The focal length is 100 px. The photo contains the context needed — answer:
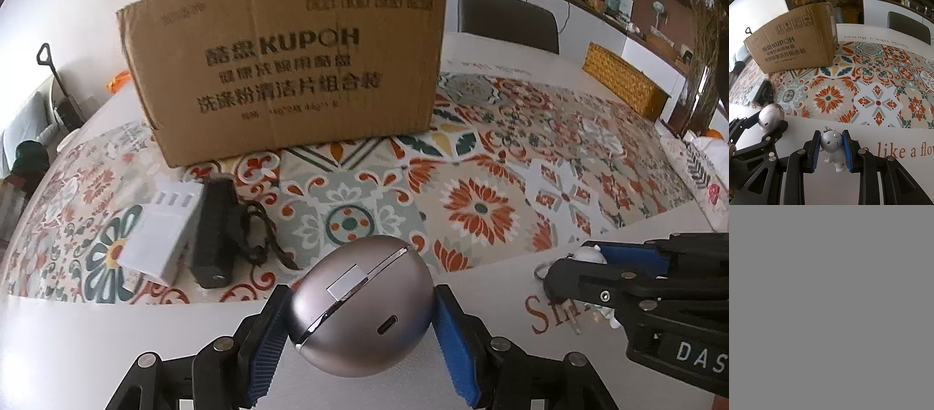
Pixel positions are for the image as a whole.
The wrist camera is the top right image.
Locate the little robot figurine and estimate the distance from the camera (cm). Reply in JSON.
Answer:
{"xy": [834, 146], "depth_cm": 9.6}

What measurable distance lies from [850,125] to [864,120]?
0.080 feet

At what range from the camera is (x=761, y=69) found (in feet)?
0.797

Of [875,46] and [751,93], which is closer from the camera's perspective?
[751,93]

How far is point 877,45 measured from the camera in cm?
26.3

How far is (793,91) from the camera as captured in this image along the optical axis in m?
0.201

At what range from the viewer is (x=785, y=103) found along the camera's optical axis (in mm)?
189

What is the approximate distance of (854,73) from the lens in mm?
202

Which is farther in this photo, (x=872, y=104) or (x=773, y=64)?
(x=773, y=64)

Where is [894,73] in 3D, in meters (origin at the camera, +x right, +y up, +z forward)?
(0.150, 0.071, 0.189)

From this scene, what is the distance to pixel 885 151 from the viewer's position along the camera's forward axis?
116 mm

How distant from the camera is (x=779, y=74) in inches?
9.95

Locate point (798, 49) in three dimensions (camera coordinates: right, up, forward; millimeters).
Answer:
(-71, 116, 180)

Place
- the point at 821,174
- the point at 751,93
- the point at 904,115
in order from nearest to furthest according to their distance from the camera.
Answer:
the point at 821,174
the point at 904,115
the point at 751,93

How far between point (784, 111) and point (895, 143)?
0.209 m

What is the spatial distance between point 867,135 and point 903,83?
0.148m

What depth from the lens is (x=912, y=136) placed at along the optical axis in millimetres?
115

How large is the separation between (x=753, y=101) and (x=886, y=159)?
269 mm
